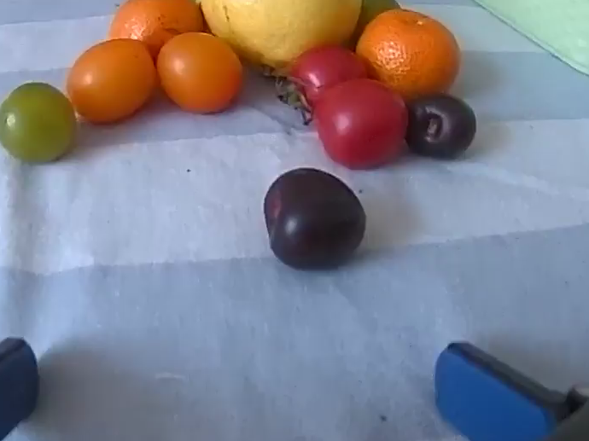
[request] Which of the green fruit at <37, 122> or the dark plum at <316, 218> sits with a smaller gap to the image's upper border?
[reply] the green fruit
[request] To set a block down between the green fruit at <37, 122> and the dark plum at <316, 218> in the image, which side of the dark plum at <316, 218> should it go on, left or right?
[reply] left
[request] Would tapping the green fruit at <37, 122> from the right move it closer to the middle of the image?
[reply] no
